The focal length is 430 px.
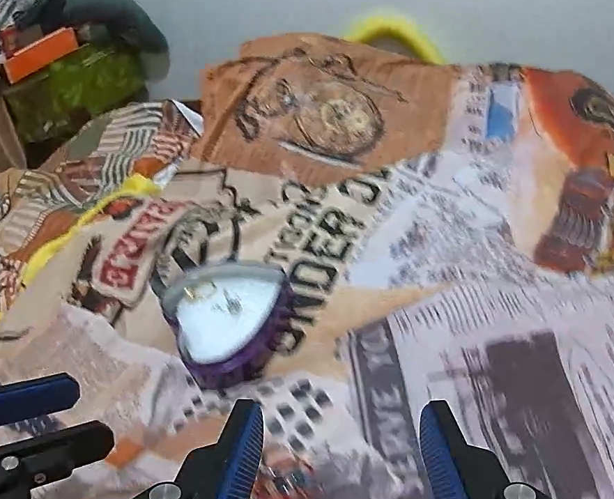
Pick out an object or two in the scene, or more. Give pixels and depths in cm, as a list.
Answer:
- bedspread (525,334): 25.1 cm

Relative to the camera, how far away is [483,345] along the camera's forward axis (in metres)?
0.247

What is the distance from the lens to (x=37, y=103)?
1368mm

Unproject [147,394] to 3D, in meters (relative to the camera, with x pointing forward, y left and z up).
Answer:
(0.284, 0.117, -0.101)

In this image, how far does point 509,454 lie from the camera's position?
195 millimetres

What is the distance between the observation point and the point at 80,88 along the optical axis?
4.515 feet

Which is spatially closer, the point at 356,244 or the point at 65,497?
the point at 65,497

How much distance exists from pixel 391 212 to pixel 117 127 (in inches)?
36.73

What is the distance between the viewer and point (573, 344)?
0.245m

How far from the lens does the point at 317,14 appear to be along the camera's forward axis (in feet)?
4.321

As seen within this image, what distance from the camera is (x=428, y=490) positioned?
0.587 ft

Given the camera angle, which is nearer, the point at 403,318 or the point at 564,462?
the point at 564,462

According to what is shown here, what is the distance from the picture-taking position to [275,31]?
1409 mm

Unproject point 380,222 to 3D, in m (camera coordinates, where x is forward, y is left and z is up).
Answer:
(0.396, -0.068, 0.026)

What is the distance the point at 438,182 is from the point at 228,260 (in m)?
0.224

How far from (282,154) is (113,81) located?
1326 mm

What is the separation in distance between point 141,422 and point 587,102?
2.338 feet

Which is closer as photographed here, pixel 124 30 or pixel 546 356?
pixel 546 356
